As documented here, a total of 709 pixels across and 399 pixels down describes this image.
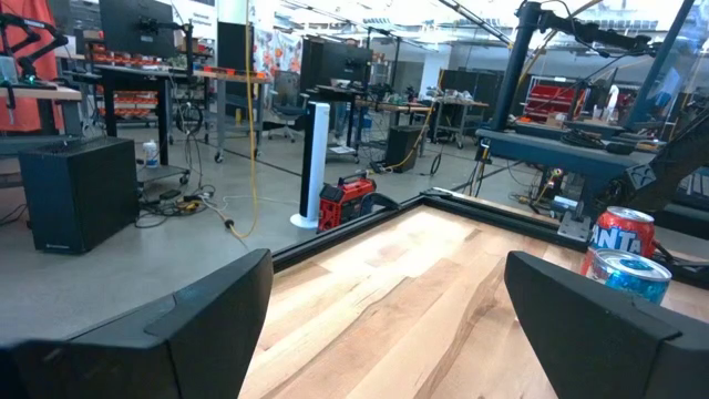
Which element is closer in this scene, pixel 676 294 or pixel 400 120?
pixel 676 294

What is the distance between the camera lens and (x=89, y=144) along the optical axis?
6.490 feet

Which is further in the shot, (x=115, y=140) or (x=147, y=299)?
(x=115, y=140)

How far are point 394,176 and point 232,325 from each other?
396.6cm

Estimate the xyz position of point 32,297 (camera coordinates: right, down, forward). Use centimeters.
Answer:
(-142.6, 41.3, 155.7)

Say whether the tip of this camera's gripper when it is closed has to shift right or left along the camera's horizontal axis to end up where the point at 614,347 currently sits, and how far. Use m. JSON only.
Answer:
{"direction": "right", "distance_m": 0.039}

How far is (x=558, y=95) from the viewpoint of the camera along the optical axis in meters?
4.220

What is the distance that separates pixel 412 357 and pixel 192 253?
2.018 metres

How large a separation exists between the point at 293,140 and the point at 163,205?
287.9 centimetres

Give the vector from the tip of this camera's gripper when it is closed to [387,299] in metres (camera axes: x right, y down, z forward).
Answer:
(0.027, 0.101, 0.339)

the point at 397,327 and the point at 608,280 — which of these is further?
the point at 397,327

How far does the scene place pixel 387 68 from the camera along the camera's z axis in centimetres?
510.4

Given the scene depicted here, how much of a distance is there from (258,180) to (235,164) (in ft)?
1.871

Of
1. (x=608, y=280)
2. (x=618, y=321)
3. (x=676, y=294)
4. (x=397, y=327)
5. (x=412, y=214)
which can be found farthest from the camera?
(x=412, y=214)

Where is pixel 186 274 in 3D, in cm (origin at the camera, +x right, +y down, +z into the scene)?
(-89.8, 37.2, 187.5)

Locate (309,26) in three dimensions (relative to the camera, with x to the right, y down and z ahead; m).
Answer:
(-0.704, -2.598, 5.232)

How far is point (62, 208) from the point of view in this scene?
1.793m

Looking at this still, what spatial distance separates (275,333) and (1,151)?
206.9cm

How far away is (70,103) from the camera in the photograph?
1.912 m

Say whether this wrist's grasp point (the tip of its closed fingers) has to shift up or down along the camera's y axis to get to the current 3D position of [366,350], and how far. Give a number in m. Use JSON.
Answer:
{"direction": "down", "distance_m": 0.129}

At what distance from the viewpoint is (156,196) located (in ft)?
9.048

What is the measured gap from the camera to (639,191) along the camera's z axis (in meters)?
0.584

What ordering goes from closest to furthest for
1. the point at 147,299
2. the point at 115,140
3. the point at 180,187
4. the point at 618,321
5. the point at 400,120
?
the point at 618,321 → the point at 147,299 → the point at 115,140 → the point at 180,187 → the point at 400,120

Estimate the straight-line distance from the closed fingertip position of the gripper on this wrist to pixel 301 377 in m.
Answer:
0.257

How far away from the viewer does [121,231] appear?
7.273ft

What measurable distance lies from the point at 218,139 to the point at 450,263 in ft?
11.284

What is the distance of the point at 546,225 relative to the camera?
75.3cm
